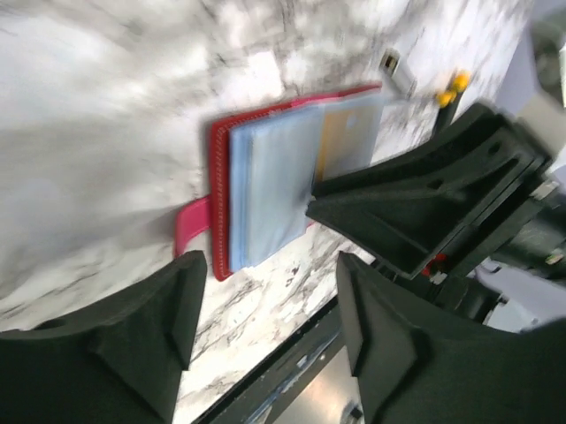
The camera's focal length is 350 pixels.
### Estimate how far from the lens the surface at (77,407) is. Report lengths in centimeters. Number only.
6

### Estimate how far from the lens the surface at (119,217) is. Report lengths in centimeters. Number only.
15

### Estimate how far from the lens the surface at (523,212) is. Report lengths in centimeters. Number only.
18

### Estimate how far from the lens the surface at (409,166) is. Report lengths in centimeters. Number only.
23

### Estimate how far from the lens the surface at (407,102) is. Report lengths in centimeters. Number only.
33

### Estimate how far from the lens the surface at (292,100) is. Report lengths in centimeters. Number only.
20

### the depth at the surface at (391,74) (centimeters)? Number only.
27

